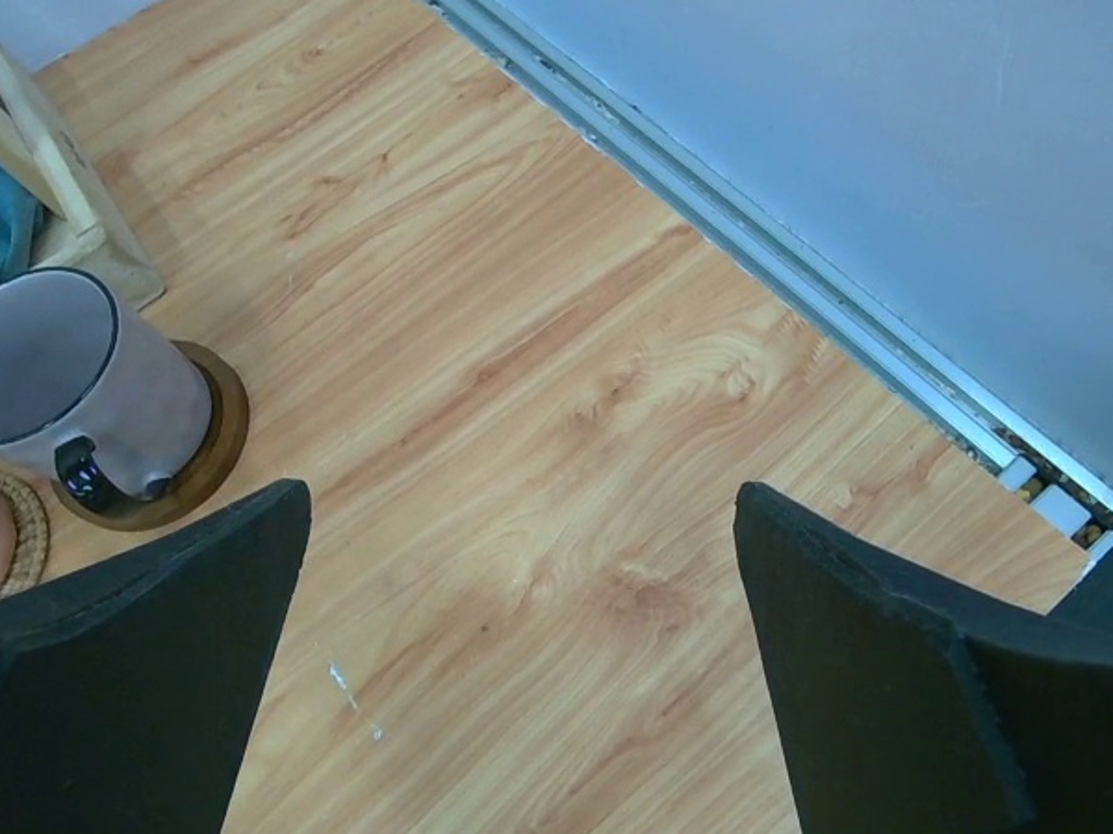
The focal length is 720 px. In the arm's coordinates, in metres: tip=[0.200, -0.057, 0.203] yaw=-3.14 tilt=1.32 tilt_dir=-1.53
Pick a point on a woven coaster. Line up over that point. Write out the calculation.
Woven coaster: at (28, 514)
Where the gripper would land: (589, 639)
Gap right in the picture ≈ -0.299 m
Gap up in the picture ≈ 0.066 m
Picture right, in the arm's axes = (cos(yaw), sin(yaw)) = (cos(-3.14), sin(-3.14)) = (-1.000, -0.002)
Picture up, in the arm's axes = (-sin(yaw), cos(yaw)) = (0.002, -1.000)
Move = gap right · picture right + gap up · picture up = -0.299 · (-1.000, -0.002) + 0.066 · (0.002, -1.000) = (0.299, -0.065) m
Goal = tip + move = (0.200, -0.057) + (0.299, -0.065) = (0.499, -0.122) m
Distance to move = √(0.299² + (-0.065)²) = 0.306 m
Lined up before the move (within 0.02 m)? 0.306 ≥ 0.02, so no
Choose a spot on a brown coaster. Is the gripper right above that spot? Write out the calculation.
Brown coaster: at (217, 454)
Where the gripper would land: (589, 639)
Gap right in the picture ≈ -0.191 m
Gap up in the picture ≈ 0.092 m
Picture right, in the arm's axes = (cos(yaw), sin(yaw)) = (cos(-3.14), sin(-3.14)) = (-1.000, -0.002)
Picture up, in the arm's axes = (-sin(yaw), cos(yaw)) = (0.002, -1.000)
Move = gap right · picture right + gap up · picture up = -0.191 · (-1.000, -0.002) + 0.092 · (0.002, -1.000) = (0.191, -0.092) m
Goal = tip + move = (0.200, -0.057) + (0.191, -0.092) = (0.391, -0.149) m
Distance to move = √(0.191² + (-0.092)²) = 0.212 m
Lined up (within 0.02 m)? 0.212 ≥ 0.02, so no
